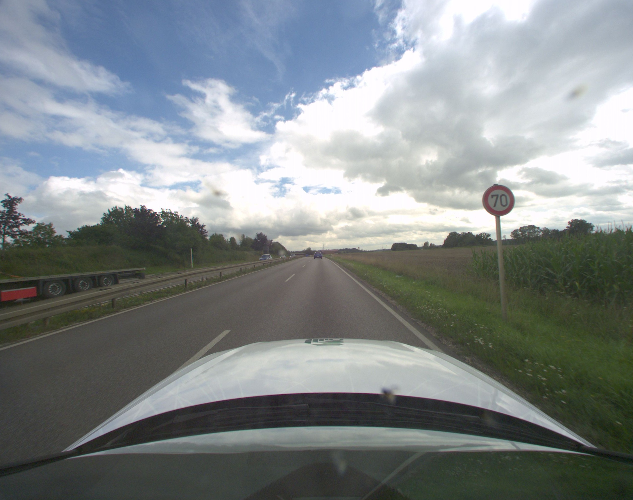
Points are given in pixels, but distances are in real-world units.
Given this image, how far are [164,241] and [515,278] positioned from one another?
43.9 meters

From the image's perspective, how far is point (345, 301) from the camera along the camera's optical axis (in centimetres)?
717

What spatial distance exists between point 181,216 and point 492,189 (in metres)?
44.9

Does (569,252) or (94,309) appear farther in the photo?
(569,252)

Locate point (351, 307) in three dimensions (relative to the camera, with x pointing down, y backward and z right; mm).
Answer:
(1562, -6410, 826)

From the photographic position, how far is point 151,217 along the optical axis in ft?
122

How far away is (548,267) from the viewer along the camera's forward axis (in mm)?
7176

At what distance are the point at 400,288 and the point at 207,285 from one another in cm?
956

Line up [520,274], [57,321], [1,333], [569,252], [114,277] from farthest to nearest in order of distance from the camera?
[114,277] > [520,274] > [569,252] > [57,321] > [1,333]

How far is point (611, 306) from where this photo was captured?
5282 mm

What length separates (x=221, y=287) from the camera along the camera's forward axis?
35.5ft

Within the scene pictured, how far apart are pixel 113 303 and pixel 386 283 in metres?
9.66

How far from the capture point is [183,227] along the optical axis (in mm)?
40024

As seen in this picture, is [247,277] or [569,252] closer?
[569,252]

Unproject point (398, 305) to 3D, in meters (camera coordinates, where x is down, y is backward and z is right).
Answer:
(1.54, -6.56, 2.14)

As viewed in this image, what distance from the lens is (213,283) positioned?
12642mm

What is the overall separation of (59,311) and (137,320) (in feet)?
5.89

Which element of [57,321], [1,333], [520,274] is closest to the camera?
[1,333]

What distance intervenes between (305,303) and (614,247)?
29.7ft

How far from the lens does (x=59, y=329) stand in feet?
17.6

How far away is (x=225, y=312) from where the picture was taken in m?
6.12

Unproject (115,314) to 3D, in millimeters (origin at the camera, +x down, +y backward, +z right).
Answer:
(1758, -6393, -5548)

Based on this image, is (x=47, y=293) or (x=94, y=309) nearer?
(x=94, y=309)
